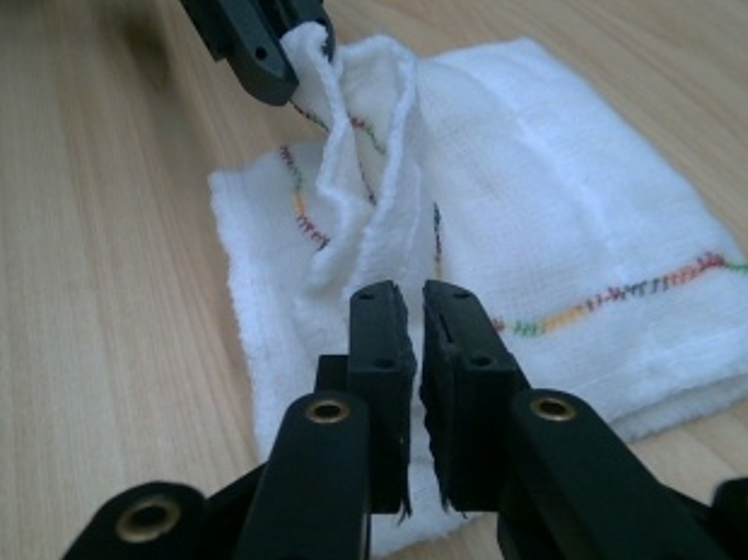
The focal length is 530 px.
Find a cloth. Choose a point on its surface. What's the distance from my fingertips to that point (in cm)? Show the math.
Where the fingertips would meet: at (407, 317), depth ≈ 11.2 cm
Cloth: at (478, 182), depth ≈ 15.8 cm
Forward = object depth - fingertip depth = 15.8 - 11.2 = 4.6 cm
Right of the fingertips ≈ 2.5 cm
Down from the fingertips ≈ -3.8 cm
Total distance = √(forward² + right² + down²) = √(4.6² + 2.5² + (-3.8)²) = 6.5 cm
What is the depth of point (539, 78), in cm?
18.1
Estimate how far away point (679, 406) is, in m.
0.14
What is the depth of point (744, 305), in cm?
13.9
